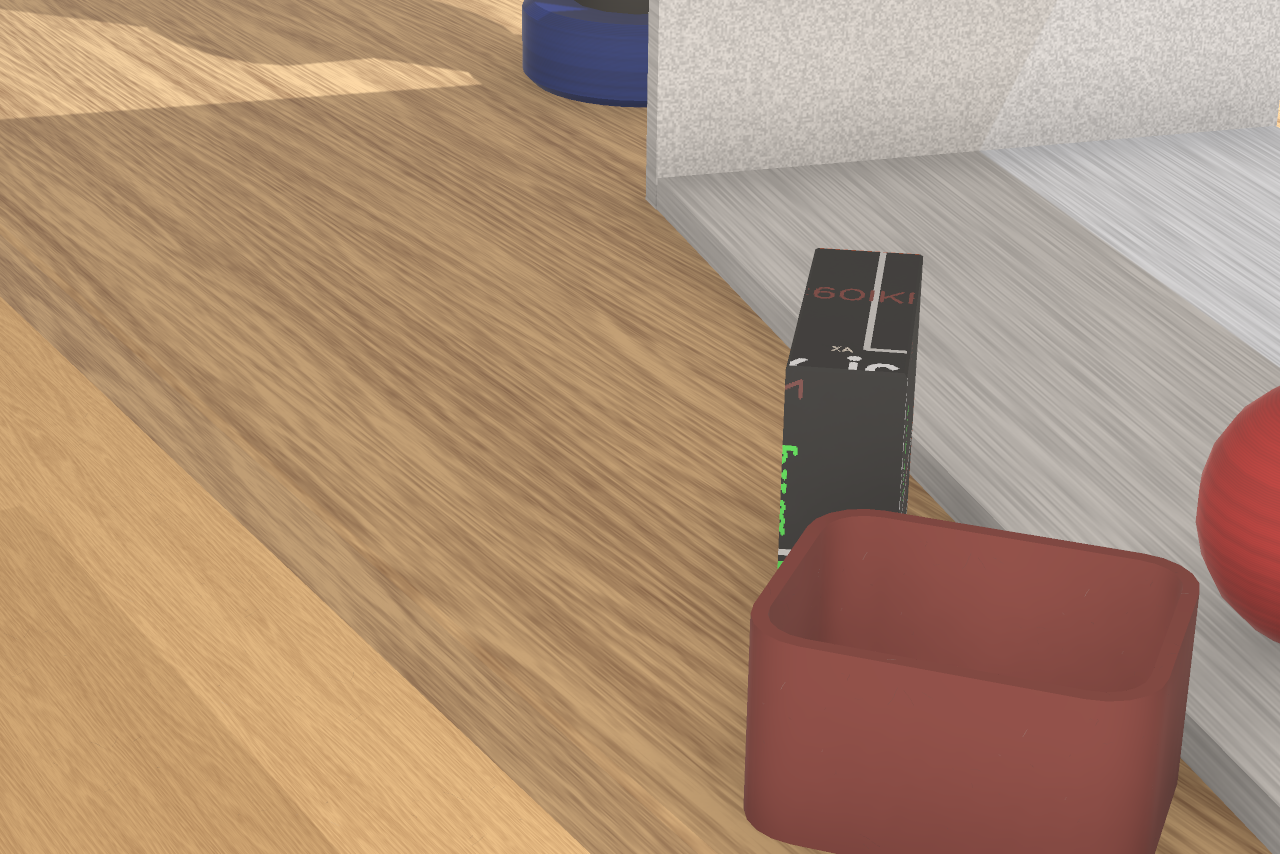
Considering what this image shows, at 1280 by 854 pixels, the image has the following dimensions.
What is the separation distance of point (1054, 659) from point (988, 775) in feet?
0.221

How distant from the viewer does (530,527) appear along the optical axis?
0.701 m

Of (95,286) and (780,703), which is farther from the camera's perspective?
(95,286)

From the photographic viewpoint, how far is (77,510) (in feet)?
9.401

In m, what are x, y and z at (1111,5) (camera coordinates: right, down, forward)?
(0.178, -0.159, 0.969)

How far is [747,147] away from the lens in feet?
3.106

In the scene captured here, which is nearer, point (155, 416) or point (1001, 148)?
point (155, 416)

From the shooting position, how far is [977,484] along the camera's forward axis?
0.702 metres

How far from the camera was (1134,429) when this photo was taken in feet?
2.422

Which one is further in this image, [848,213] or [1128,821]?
[848,213]

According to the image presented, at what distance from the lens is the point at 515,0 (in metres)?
1.220

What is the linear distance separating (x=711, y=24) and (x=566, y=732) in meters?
0.388

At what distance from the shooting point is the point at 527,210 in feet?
3.092

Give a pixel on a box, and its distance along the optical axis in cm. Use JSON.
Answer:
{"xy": [850, 389], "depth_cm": 61.1}

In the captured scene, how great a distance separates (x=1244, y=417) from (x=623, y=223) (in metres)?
0.363

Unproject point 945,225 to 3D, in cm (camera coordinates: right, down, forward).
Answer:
(10.7, -7.1, 89.8)

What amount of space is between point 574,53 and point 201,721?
150.9 centimetres

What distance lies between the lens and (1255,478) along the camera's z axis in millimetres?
592
